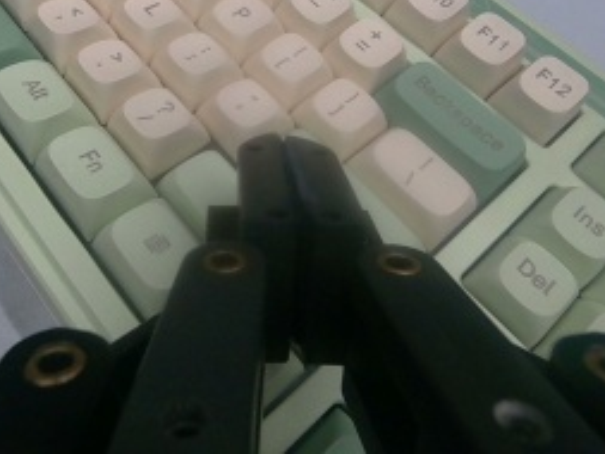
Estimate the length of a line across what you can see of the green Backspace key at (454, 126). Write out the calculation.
Actual size: about 3.6 cm
Endpoints: (400, 74), (510, 180)
Size in pixels = sqrt((510 - 400)^2 + (180 - 74)^2) = 153 px
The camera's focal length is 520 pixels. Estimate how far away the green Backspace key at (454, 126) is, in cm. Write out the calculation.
Depth = focal length * actual size / size in pixels = 520 * 3.6 / 153 = 12.2 cm
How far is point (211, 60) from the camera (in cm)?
12.7
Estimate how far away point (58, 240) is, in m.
0.106
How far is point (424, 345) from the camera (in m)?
0.057
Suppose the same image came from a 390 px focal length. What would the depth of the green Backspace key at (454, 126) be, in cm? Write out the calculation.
Depth = focal length * actual size / size in pixels = 390 * 3.6 / 153 = 9.2 cm
